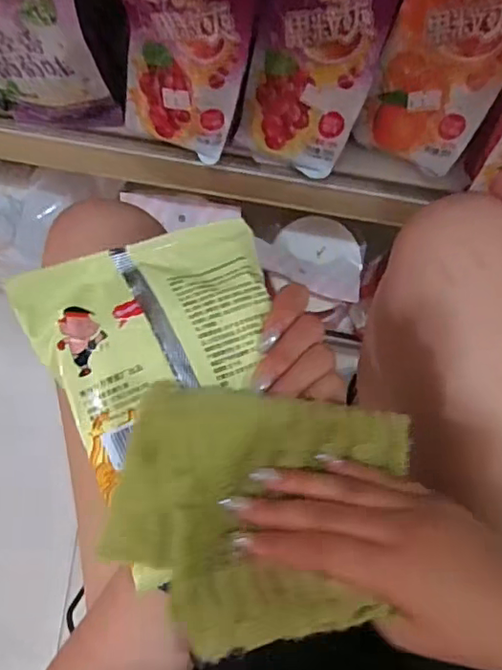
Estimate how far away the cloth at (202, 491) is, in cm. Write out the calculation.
Opposite edges: (118, 477), (404, 475)
Real span ≈ 13.9 cm
Apparent span = √((404 - 118)² + (477 - 475)²) = 286 px
Focal length ≈ 560 px
Distance from the camera = focal length · real span / apparent span = 560 · 13.9 / 286 = 27.2 cm
